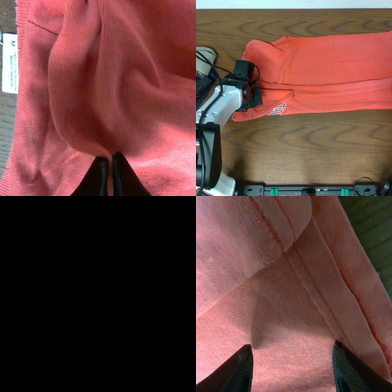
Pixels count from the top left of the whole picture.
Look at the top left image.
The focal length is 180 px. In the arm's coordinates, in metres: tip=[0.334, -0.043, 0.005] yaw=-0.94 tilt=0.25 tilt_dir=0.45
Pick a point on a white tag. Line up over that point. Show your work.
White tag: at (10, 62)
Where the gripper would land: (107, 150)
Error right in the image ≈ -0.053 m
Error up in the image ≈ 0.051 m
Image right, in the arm's axes = (cos(yaw), sin(yaw)) = (cos(-0.94), sin(-0.94)) = (0.590, -0.808)
Image up, in the arm's axes = (-sin(yaw), cos(yaw)) = (0.808, 0.590)
Move = error right × image right + error up × image up = -0.053 × (0.590, -0.808) + 0.051 × (0.808, 0.590) = (0.010, 0.073) m
Goal = tip + move = (0.334, -0.043) + (0.010, 0.073) = (0.344, 0.030) m
Length of the move = √(0.010² + 0.073²) = 0.074 m
Lined up before the move (within 0.02 m)? 0.074 ≥ 0.02, so no
